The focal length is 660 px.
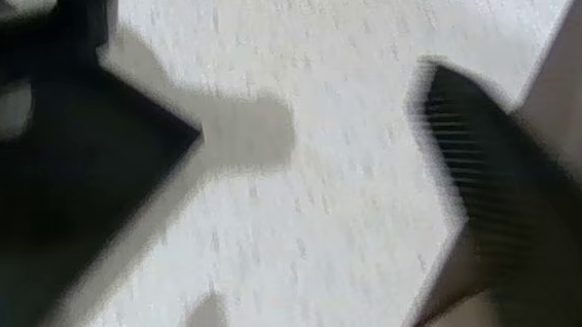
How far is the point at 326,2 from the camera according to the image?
1.116 ft

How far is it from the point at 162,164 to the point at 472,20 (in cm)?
18.9

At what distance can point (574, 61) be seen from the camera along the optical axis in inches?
22.42

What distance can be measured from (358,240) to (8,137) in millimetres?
144

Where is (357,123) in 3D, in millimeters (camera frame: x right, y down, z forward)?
(28, -18, 306)

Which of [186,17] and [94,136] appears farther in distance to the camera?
[186,17]

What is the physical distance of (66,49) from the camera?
196 millimetres

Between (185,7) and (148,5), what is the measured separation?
1.8cm

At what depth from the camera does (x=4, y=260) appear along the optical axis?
22.4 cm

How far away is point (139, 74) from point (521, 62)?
18.9 centimetres

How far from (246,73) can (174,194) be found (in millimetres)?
72

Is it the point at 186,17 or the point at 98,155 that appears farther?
the point at 186,17

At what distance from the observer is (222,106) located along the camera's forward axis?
29.0 centimetres

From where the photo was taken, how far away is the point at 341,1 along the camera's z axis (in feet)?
1.12

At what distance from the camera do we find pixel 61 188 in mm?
243

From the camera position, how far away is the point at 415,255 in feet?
0.92

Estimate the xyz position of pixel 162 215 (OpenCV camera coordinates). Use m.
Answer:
(-0.050, 0.020, 0.256)

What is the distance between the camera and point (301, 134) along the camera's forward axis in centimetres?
29.5

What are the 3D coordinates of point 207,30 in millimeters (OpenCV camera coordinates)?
(-40, -63, 311)

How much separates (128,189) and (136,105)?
37 millimetres
